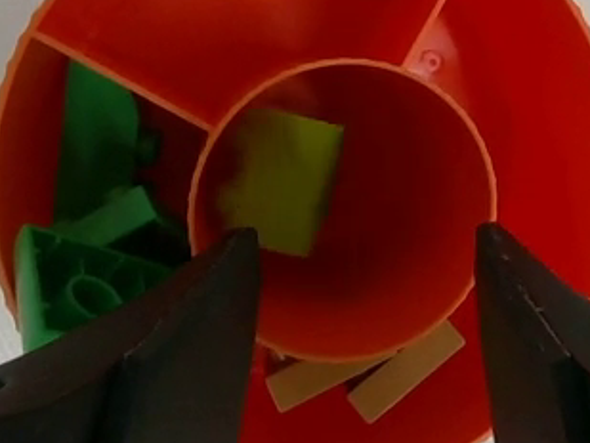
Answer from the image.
Distance from the surface at (499, 356) to the surface at (442, 403), in metres? Just the number. 0.092
Distance from the surface at (568, 115) to the surface at (463, 260), in metres? Just the number. 0.060
Distance from the surface at (348, 29) to the surface at (535, 428), in metres? Just the number. 0.167
